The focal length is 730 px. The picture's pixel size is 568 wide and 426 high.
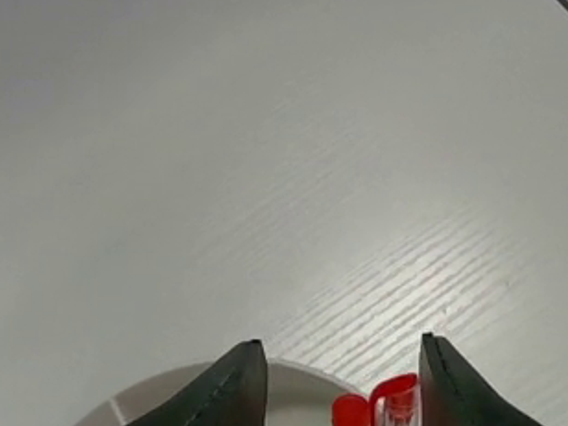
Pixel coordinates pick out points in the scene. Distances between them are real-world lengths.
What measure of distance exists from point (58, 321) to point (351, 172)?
15.2 centimetres

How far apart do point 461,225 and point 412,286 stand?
0.036 metres

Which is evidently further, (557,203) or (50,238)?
(50,238)

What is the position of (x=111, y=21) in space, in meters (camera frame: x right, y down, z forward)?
(-0.089, -0.100, 0.403)

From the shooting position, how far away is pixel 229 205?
350 millimetres

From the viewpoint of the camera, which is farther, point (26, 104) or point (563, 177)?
point (26, 104)

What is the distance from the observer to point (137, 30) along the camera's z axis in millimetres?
398

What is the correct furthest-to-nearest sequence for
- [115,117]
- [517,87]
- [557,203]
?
1. [115,117]
2. [517,87]
3. [557,203]

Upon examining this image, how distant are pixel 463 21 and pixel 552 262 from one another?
0.131m

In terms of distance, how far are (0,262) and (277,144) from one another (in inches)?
5.66

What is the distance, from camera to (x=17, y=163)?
1.254 feet

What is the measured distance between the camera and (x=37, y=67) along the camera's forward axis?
0.401 meters

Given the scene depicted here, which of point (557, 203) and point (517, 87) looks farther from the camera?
point (517, 87)

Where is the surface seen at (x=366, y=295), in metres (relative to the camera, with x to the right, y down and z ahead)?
(0.037, 0.037, 0.321)

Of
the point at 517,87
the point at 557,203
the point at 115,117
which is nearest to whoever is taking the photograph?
the point at 557,203

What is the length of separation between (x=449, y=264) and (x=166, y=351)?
0.132m

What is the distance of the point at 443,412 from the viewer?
102mm

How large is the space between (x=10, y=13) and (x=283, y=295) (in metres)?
0.224

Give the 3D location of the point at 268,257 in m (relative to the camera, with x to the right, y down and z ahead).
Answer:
(-0.006, 0.021, 0.337)

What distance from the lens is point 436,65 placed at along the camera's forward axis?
0.355 metres

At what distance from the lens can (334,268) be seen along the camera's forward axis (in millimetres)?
328

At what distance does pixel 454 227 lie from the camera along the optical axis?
1.062ft

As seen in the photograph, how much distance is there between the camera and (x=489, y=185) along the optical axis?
328 mm
